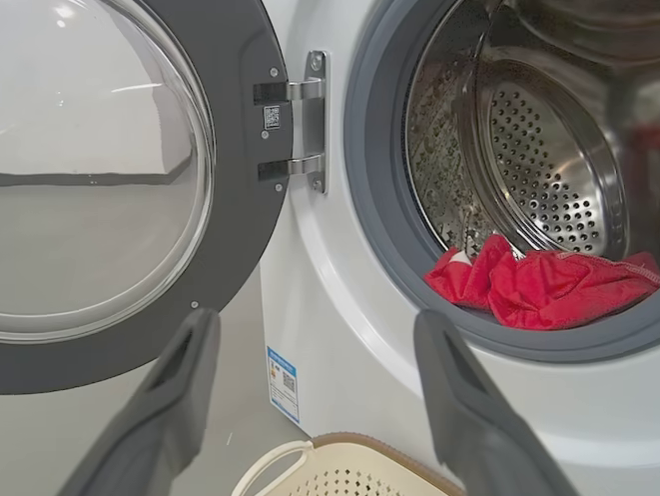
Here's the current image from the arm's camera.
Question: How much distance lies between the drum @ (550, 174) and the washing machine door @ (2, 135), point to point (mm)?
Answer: 686

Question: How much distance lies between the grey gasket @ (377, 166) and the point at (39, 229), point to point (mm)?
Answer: 322

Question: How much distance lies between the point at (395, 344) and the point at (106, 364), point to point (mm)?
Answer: 306

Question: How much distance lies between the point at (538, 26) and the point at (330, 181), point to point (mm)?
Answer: 391

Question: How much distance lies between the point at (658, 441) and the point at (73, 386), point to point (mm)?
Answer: 515

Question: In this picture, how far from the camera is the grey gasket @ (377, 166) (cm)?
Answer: 51.3

